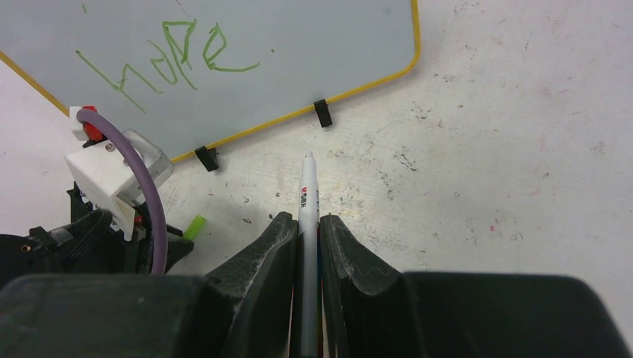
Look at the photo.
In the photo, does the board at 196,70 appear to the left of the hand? Yes
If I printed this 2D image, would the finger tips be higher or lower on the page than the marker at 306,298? Higher
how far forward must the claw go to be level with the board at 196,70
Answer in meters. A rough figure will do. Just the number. 0.19
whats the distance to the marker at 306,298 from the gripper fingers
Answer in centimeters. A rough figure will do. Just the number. 5
